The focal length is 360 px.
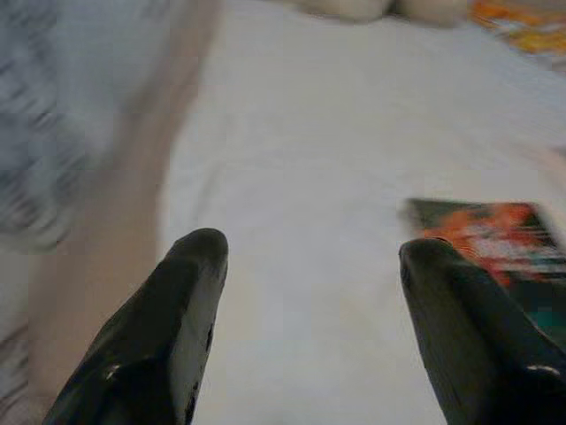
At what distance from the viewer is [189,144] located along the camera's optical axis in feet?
1.479

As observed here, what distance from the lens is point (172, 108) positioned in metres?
0.507

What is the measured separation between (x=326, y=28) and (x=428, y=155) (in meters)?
0.560

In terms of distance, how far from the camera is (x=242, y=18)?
2.914 ft

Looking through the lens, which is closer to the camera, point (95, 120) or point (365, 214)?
point (95, 120)

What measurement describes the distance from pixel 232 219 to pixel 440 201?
237 mm

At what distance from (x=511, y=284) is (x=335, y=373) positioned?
0.188 meters

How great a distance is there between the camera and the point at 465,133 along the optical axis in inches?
22.91

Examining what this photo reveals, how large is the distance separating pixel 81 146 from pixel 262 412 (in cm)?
21.6

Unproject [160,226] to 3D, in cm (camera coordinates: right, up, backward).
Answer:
(-11.8, -1.0, -34.1)

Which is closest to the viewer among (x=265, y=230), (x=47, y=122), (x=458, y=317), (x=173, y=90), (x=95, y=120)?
(x=458, y=317)

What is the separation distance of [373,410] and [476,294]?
0.691 ft

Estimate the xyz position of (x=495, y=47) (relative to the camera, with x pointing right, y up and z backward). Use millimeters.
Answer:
(572, 458, -976)

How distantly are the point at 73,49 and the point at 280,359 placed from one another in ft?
0.871

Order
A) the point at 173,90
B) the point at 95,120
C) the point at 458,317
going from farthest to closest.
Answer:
the point at 173,90 → the point at 95,120 → the point at 458,317

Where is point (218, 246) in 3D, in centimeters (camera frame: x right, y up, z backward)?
(-1.8, -0.8, -9.7)

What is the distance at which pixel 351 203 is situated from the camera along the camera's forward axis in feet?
1.332

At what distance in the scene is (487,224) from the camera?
0.386 metres

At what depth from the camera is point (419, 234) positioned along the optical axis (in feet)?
1.209

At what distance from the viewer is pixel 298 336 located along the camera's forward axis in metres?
0.276

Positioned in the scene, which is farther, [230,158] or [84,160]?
[230,158]

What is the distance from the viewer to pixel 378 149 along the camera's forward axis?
50.6 centimetres
